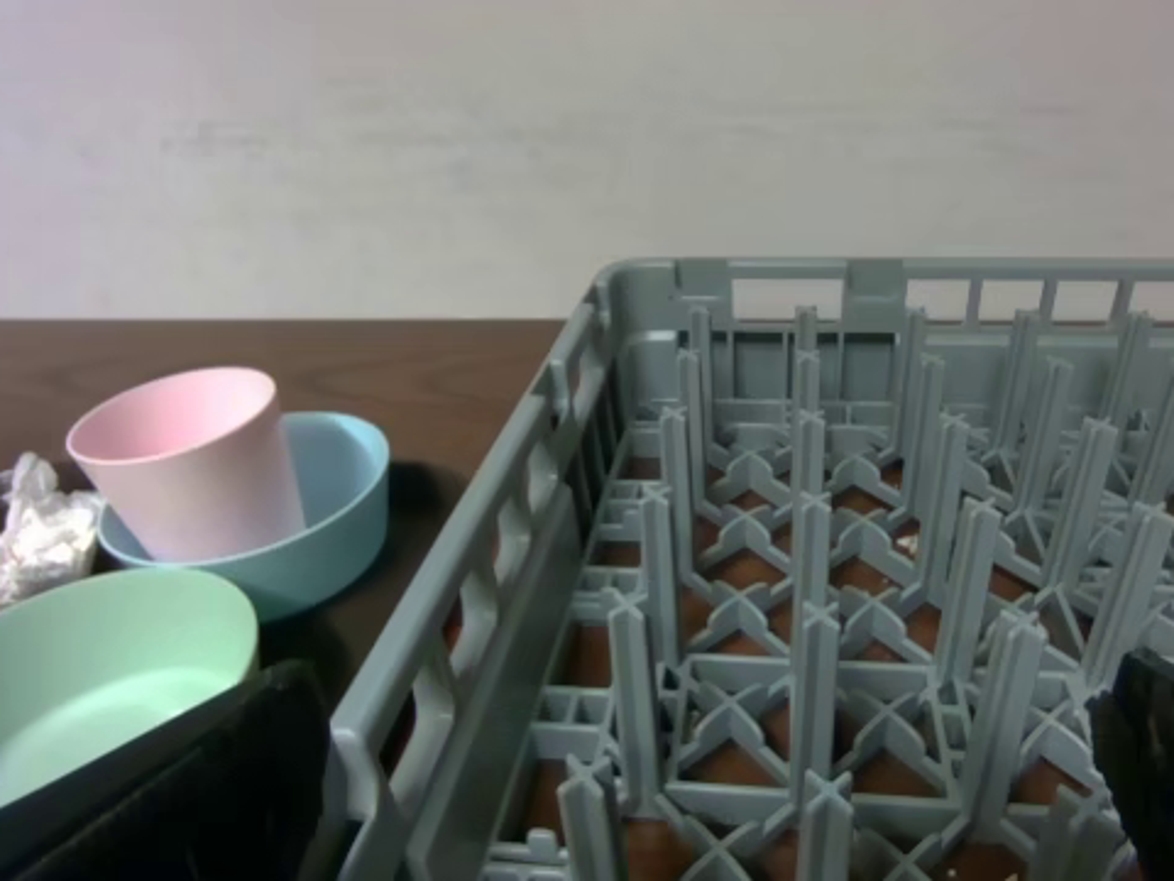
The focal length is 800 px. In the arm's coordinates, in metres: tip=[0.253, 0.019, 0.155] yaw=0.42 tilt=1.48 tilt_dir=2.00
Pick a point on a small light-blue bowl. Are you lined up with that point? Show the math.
Small light-blue bowl: pixel (292, 573)
Where the gripper would land, going straight down: below the picture
Error right in the picture ≈ -0.181 m
Error up in the picture ≈ 0.194 m
Picture right, in the arm's axes = (cos(yaw), sin(yaw)) = (cos(0.42), sin(0.42)) = (0.913, 0.408)
Picture up, in the arm's axes = (-sin(yaw), cos(yaw)) = (-0.408, 0.913)
Move = error right × picture right + error up × picture up = -0.181 × (0.913, 0.408) + 0.194 × (-0.408, 0.913) = (-0.244, 0.103) m
New position = tip + move = (0.253, 0.019) + (-0.244, 0.103) = (0.009, 0.122) m
Length of the move = √((-0.244)² + 0.103²) = 0.265 m
Lined up (within 0.02 m)? 0.265 ≥ 0.02, so no
